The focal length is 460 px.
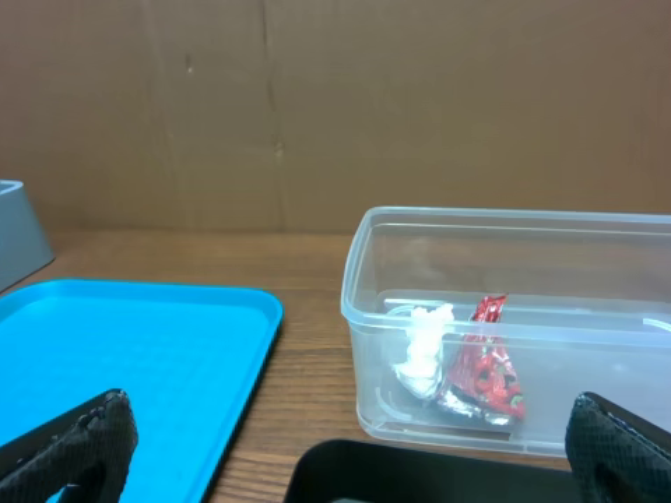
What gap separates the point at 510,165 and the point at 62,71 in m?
0.591

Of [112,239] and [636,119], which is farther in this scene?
[112,239]

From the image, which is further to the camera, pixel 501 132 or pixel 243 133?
pixel 243 133

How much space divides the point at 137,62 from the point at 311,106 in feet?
0.738

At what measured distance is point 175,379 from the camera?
37.9 centimetres

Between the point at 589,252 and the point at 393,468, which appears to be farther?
the point at 589,252

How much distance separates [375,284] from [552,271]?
0.172 metres

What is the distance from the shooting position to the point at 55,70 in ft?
1.941

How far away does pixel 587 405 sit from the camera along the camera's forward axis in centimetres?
8.6

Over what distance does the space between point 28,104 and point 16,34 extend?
3.40 inches

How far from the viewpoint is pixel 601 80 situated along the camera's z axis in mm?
515

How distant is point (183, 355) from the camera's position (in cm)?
40.7

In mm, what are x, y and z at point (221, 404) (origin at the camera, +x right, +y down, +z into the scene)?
(-87, 118, 352)

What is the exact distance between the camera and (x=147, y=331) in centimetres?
44.3

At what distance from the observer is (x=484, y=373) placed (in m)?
0.276

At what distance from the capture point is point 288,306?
0.477 meters

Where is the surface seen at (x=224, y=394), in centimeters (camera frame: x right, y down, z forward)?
(-8.8, 11.3, 36.1)

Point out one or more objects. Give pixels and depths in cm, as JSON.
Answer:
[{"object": "tub", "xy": [550, 222], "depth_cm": 40.9}, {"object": "teal tray", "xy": [87, 365], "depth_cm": 40.0}, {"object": "black tray", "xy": [438, 468], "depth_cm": 25.5}]
